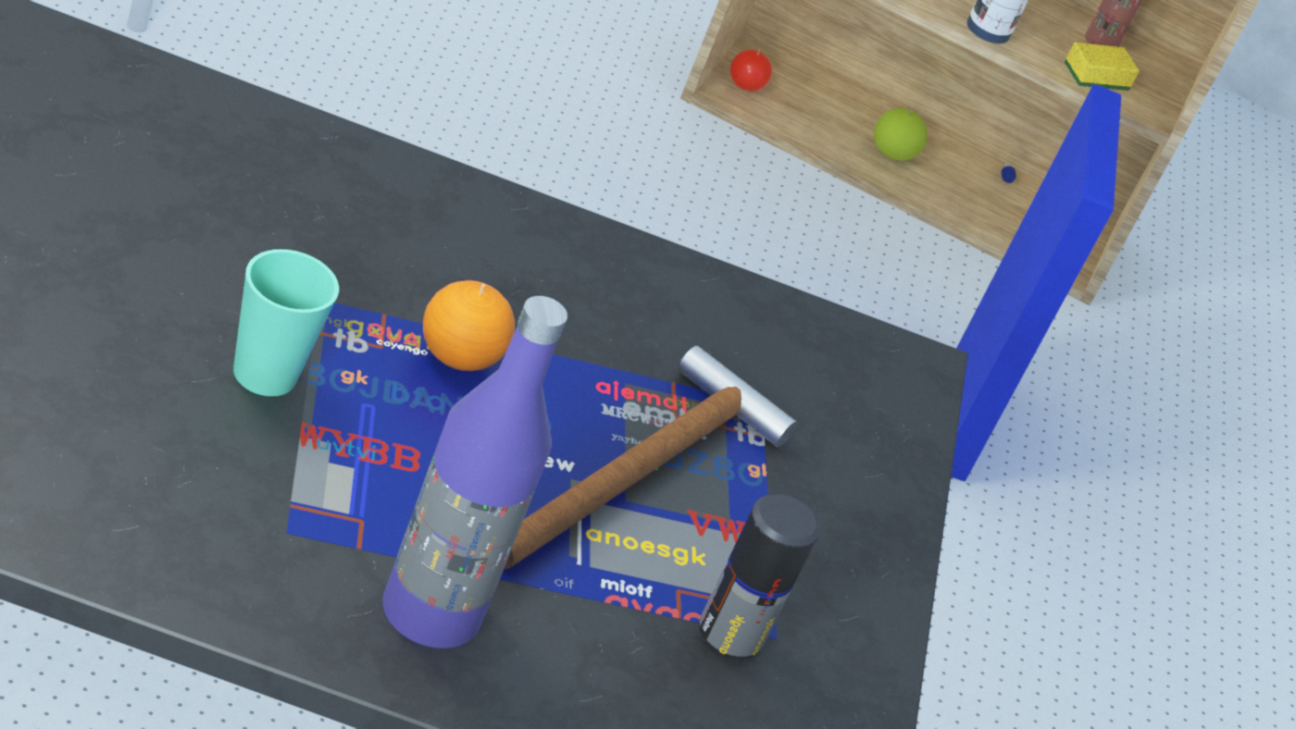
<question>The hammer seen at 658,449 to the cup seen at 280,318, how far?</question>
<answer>about 0.33 metres</answer>
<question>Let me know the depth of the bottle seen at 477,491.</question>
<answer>about 1.81 metres</answer>
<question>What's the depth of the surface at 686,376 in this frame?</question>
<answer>about 2.22 metres</answer>
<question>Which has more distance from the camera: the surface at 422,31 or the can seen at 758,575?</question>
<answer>the surface at 422,31</answer>
